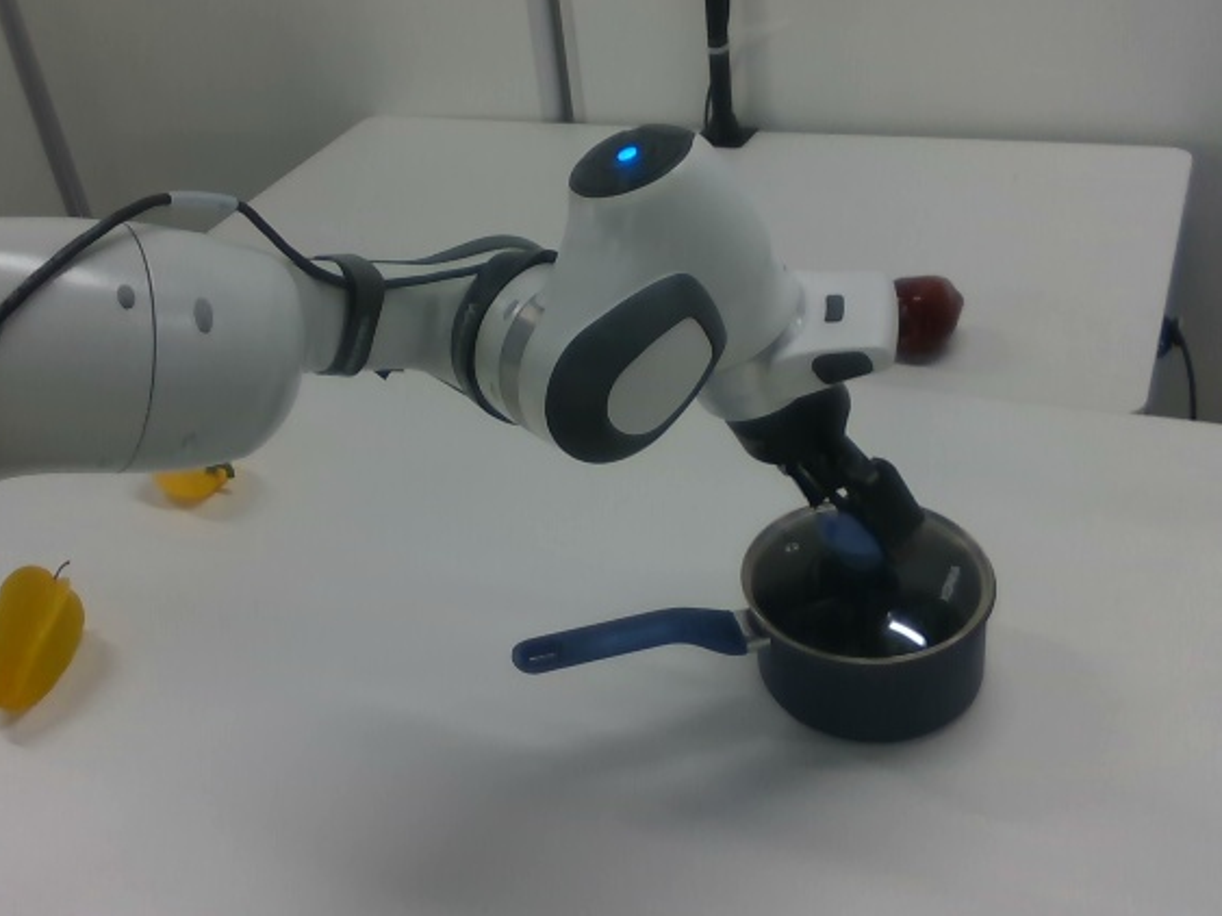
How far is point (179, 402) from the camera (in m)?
0.542
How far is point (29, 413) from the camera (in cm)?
51.8
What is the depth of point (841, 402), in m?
0.797
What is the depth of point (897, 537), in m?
0.812
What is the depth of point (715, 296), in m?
0.704
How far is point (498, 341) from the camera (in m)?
0.711
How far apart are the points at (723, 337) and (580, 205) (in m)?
0.107
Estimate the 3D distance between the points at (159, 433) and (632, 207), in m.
0.265
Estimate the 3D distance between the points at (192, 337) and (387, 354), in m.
0.207
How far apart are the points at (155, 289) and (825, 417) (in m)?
0.419
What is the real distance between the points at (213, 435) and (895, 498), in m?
0.432
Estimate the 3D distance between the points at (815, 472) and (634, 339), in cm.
21.8
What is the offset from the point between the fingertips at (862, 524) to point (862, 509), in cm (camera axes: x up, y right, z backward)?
1.6, -1.8, 7.1
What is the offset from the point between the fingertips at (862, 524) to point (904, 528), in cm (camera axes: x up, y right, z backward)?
0.5, 0.3, 8.7
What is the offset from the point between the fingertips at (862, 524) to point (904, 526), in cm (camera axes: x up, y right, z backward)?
0.6, 0.3, 8.7
